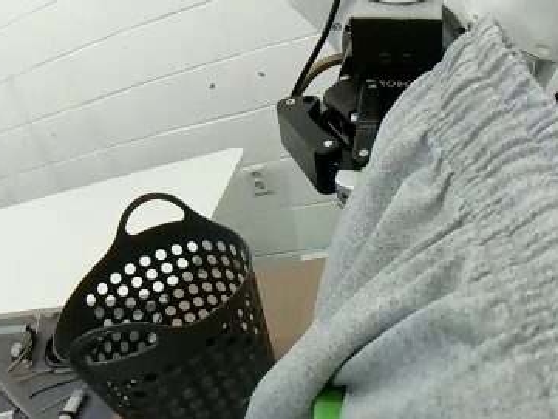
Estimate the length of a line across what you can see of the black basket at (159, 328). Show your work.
Real size ≈ 23.3 cm
Edge pixels: (122, 417), (237, 235)
Size in pixels = √((237 − 122)² + (417 − 235)²) = 215 px
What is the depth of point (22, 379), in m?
2.254
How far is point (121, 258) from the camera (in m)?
0.690
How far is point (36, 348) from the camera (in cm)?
241.5
